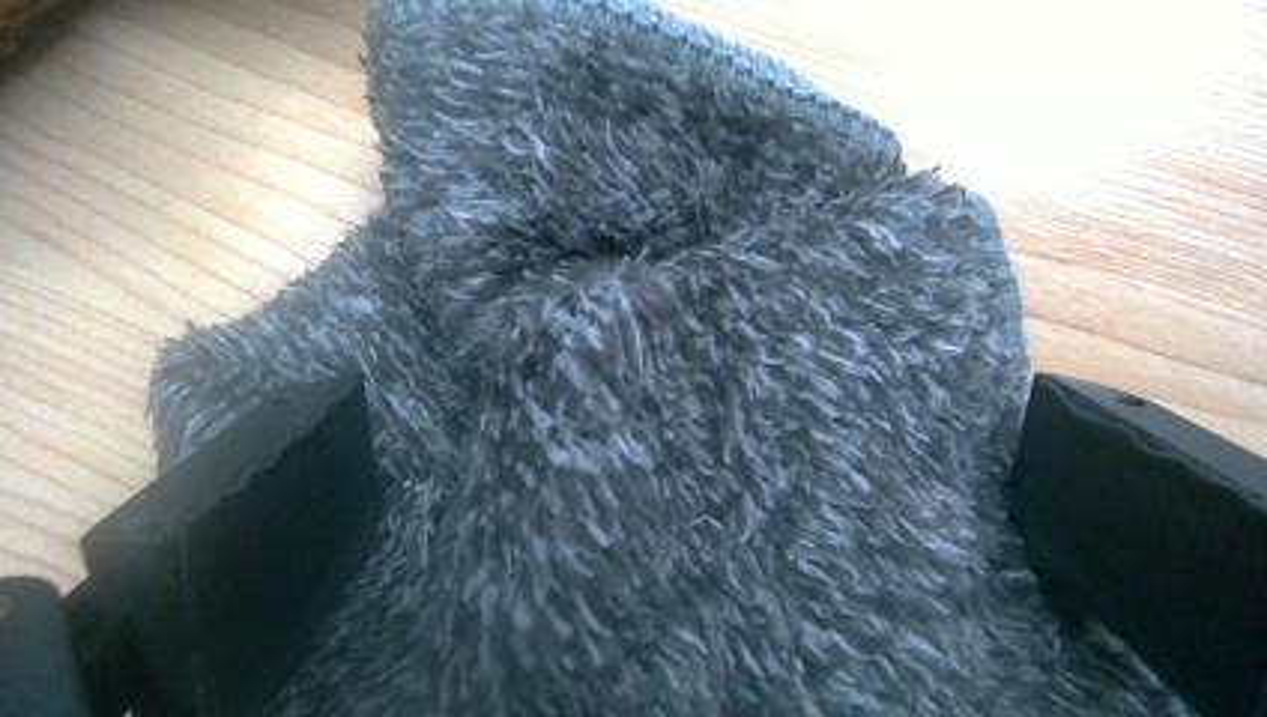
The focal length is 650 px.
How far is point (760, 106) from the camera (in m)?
0.096
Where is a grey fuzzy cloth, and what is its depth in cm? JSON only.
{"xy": [658, 389], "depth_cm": 8.5}
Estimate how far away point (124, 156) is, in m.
0.134
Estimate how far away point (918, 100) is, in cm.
13.5
